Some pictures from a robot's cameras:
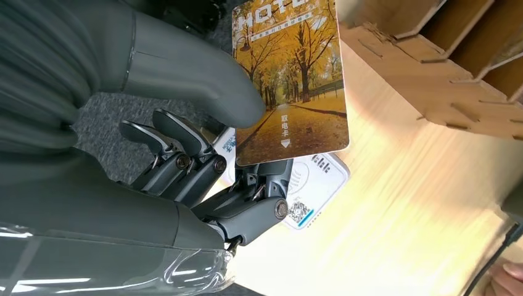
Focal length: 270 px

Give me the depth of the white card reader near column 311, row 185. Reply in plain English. Looking through the camera, the white card reader near column 311, row 185 is about 23.8 cm away.
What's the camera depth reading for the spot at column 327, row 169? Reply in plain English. The range from the camera to the spot at column 327, row 169 is 23.8 cm.
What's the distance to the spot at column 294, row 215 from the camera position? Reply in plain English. The estimated depth of the spot at column 294, row 215 from the camera is 24.1 cm.
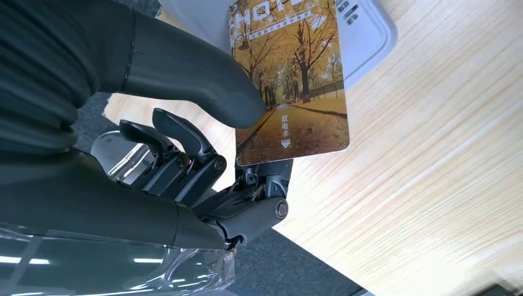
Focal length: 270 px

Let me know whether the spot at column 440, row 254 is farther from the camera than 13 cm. Yes.
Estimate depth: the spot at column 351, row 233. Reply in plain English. From where the picture was taken, the spot at column 351, row 233 is about 25.4 cm away.
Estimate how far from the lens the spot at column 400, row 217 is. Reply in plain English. Judging by eye, the spot at column 400, row 217 is 23.9 cm from the camera.
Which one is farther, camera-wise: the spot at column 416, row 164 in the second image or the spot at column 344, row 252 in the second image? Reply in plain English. In terms of distance to the camera, between the spot at column 416, row 164 in the second image and the spot at column 344, row 252 in the second image the larger belongs to the spot at column 344, row 252 in the second image.
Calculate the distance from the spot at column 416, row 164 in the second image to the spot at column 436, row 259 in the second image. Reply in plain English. Straight-line distance, the spot at column 416, row 164 in the second image to the spot at column 436, row 259 in the second image: 12.0 cm.
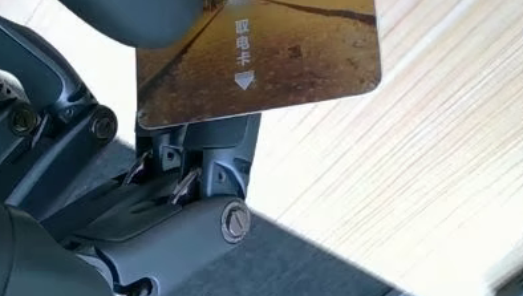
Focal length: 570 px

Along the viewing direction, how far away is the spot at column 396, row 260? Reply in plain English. The depth of the spot at column 396, row 260 is 35.6 cm.
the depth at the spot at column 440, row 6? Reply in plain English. The distance between the lens and the spot at column 440, row 6 is 25.0 cm.
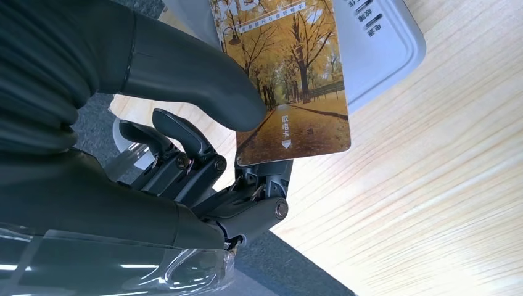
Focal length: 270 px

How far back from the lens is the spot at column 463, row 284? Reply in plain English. Measured from the camera, the spot at column 463, row 284 is 24.2 cm away.
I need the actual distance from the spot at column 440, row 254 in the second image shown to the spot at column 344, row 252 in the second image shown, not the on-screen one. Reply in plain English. The real-world distance between the spot at column 440, row 254 in the second image shown and the spot at column 344, row 252 in the second image shown is approximately 9.3 cm.
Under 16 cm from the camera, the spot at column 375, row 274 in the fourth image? No.
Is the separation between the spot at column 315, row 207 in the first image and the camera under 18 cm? No.
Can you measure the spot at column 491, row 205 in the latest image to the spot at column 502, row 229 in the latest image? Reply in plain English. Between the spot at column 491, row 205 in the latest image and the spot at column 502, row 229 in the latest image, the distance is 2.9 cm.
